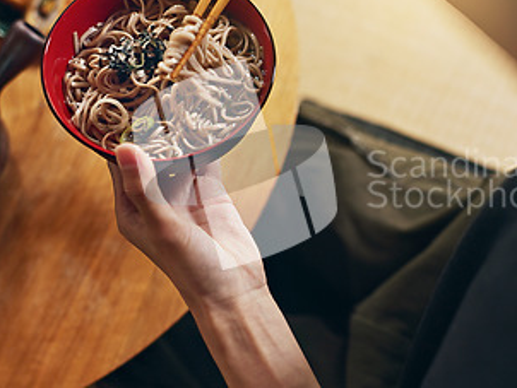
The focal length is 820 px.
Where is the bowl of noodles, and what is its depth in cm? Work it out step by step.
Pixel: (142, 60)
Endpoints: (43, 58), (273, 77)
Apparent size = √((273 − 43)² + (77 − 58)²) = 231 px
Real size ≈ 15.0 cm
Depth = focal length × real size ÷ apparent size = 820 × 15.0 ÷ 231 = 53.2 cm
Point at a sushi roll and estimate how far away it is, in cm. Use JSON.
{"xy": [52, 0], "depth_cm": 63.7}
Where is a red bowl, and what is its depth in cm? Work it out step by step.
Pixel: (112, 4)
Endpoints: (45, 41), (273, 48)
Apparent size = √((273 − 45)² + (48 − 41)²) = 228 px
Real size ≈ 14.7 cm
Depth = focal length × real size ÷ apparent size = 820 × 14.7 ÷ 228 = 52.9 cm
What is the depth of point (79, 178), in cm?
59.7
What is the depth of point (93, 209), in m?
0.59
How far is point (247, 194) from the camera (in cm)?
60.4
